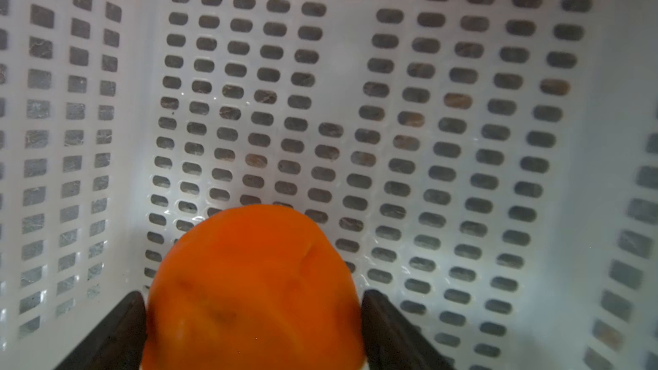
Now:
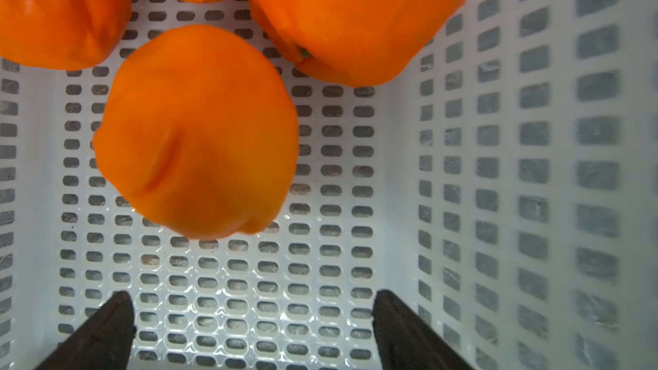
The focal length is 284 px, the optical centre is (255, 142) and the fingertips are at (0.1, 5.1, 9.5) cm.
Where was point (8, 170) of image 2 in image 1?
[115, 9]
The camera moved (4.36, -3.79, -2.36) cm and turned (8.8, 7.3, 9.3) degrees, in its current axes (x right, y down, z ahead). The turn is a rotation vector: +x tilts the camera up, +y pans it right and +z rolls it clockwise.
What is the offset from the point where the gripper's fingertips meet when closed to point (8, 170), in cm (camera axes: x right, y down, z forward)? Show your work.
In image 1: (115, 9)
Lens distortion: small, but non-square pixels can throw off triangulation
Estimated depth ≈ 14.8 cm
Right of the camera ≈ -12.9 cm
Down from the camera ≈ 1.3 cm
Offset = (right, down, depth) − fingertips = (-12.9, 1.3, 14.8) − (0.1, 5.1, 9.5) = (-13.0, -3.8, 5.3) cm
Between the fingers? no
